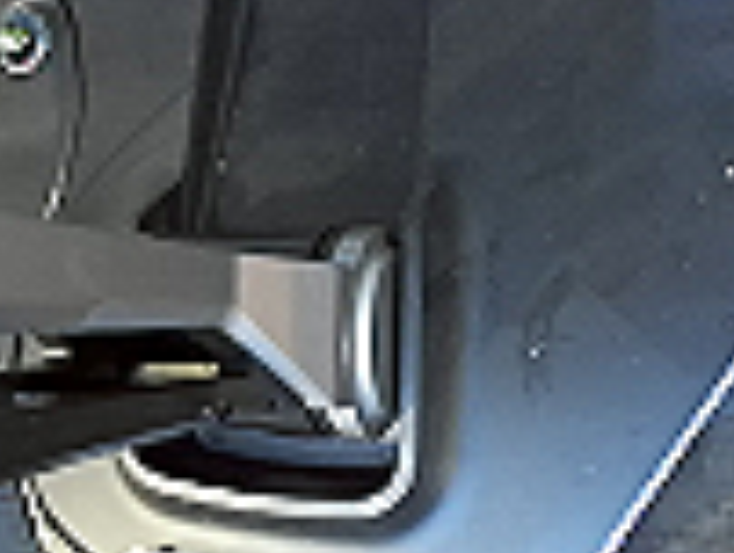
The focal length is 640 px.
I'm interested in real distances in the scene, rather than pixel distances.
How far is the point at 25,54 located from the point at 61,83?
46 millimetres

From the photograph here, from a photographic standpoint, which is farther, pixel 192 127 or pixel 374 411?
pixel 192 127

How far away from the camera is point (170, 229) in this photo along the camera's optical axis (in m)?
0.487

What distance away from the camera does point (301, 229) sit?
1.577 feet

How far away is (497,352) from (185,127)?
11.77 inches

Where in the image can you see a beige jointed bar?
[61,294]

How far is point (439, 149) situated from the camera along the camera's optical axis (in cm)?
43.1

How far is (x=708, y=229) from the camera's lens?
0.367 metres

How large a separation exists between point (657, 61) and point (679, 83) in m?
0.020

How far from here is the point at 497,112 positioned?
0.421 m

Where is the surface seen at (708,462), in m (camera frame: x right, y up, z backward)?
(0.342, -0.185, -0.618)

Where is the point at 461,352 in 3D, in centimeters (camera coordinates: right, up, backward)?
(6.0, -4.9, -40.0)

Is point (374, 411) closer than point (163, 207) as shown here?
Yes

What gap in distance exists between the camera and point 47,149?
0.547 m

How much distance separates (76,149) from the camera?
53.5cm

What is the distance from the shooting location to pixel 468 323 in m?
0.402

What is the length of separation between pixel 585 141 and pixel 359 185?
0.532 feet
